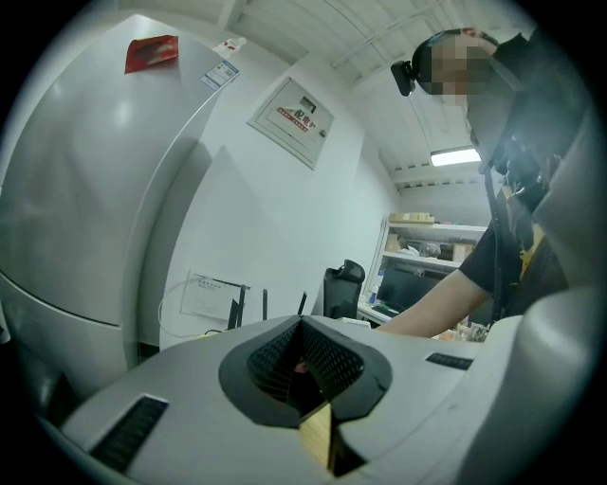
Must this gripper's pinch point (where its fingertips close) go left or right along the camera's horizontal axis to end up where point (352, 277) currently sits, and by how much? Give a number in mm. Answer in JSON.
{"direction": "right", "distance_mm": 413}

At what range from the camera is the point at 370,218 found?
1.701 m

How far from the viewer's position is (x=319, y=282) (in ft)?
3.220

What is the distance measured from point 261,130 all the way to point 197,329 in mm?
1074

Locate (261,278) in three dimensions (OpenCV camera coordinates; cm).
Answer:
(-21.8, 18.7, 73.1)

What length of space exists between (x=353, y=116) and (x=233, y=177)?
4.181ft

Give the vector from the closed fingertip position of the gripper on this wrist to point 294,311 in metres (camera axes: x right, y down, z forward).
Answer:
(-0.060, 0.395, 0.773)

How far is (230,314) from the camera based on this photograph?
20.1cm

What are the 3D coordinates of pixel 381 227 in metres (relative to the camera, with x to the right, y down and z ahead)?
(1.137, -0.216, 1.895)

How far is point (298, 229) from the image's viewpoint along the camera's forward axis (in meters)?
0.835

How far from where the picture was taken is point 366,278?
70.91 inches

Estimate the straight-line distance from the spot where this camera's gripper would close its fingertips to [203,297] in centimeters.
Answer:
67.7

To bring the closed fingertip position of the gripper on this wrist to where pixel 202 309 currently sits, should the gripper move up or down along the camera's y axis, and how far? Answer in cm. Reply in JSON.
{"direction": "down", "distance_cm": 26.1}

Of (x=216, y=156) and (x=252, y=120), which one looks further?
(x=252, y=120)

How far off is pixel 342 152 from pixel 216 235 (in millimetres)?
1053

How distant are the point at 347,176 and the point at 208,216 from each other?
100.0 cm

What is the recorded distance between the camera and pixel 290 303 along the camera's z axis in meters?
0.857

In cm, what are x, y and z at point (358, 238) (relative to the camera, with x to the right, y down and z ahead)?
(63.3, -5.2, 156.7)

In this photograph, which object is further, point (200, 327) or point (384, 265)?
point (384, 265)

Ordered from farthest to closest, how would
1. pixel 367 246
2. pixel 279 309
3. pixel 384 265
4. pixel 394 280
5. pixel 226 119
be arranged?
pixel 384 265
pixel 367 246
pixel 394 280
pixel 279 309
pixel 226 119

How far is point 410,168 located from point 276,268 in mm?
2571

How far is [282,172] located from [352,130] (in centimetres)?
89.5

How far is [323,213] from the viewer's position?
3.068 ft

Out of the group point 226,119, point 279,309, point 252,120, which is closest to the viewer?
point 226,119

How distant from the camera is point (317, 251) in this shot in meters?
0.937

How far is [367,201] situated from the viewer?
5.348ft

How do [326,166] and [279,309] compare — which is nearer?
[279,309]
